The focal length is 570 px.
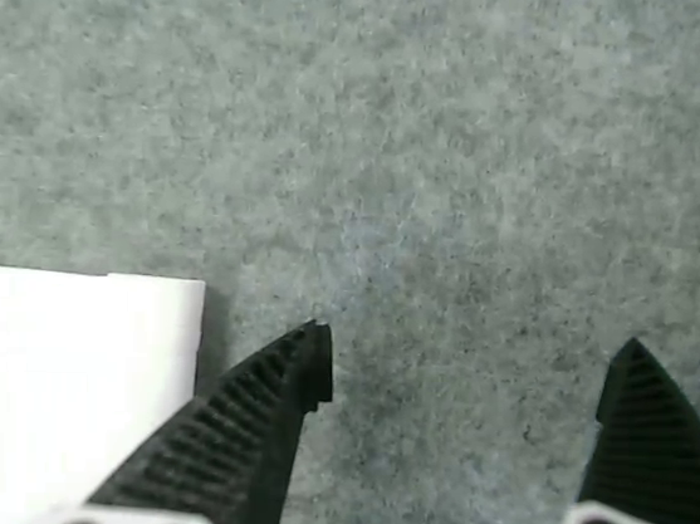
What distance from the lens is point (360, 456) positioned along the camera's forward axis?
135mm

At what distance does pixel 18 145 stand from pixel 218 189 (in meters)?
0.050

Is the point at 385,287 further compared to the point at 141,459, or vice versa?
the point at 385,287

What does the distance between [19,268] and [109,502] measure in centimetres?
8.2

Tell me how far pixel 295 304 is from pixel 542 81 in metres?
0.078

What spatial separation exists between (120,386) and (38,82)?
2.99 inches

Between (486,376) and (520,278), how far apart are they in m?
0.024

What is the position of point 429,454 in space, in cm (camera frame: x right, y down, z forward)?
(1.9, 4.5, 13.4)

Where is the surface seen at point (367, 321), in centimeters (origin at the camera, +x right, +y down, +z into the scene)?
(0.4, 1.4, 13.5)

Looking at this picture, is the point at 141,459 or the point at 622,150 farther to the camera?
the point at 622,150

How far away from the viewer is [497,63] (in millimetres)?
133

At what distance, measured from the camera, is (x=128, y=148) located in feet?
0.455

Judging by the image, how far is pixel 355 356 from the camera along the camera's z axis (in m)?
0.135

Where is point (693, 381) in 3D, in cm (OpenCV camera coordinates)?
(7.8, 2.7, 13.0)

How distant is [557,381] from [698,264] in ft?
0.136

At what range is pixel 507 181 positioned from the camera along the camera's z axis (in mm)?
133

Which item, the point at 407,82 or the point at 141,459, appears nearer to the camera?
the point at 141,459

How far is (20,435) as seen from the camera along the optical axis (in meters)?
0.132

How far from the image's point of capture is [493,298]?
0.133m

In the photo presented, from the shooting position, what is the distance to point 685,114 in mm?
130

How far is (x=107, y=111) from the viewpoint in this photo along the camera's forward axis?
139 millimetres
